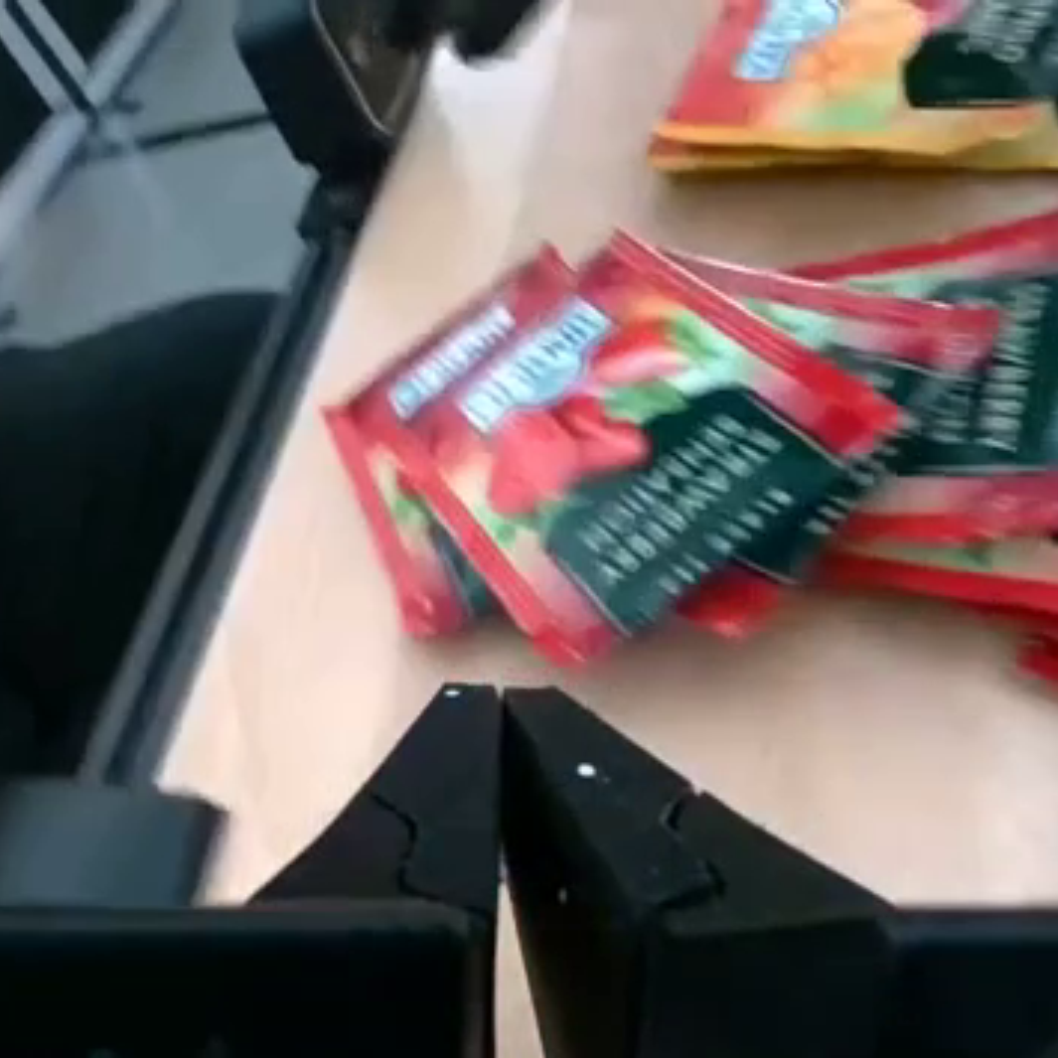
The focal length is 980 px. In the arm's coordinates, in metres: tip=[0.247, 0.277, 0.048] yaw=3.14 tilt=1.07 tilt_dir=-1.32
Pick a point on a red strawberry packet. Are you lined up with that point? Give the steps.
Red strawberry packet: at (445, 597)
Going straight down, the gripper lands at: (618, 858)
Gap right in the picture ≈ -0.023 m
Gap up in the picture ≈ 0.050 m
Picture right, in the arm's axes = (cos(yaw), sin(yaw)) = (cos(3.14), sin(3.14)) = (-1.000, 0.002)
Picture up, in the arm's axes = (-sin(yaw), cos(yaw)) = (-0.002, -1.000)
Move = gap right × picture right + gap up × picture up = -0.023 × (-1.000, 0.002) + 0.050 × (-0.002, -1.000) = (0.023, -0.050) m
Goal = tip + move = (0.247, 0.277) + (0.023, -0.050) = (0.270, 0.227) m
Distance to move = √(0.023² + (-0.050)²) = 0.055 m
Lined up (within 0.02 m)? 0.055 ≥ 0.02, so no
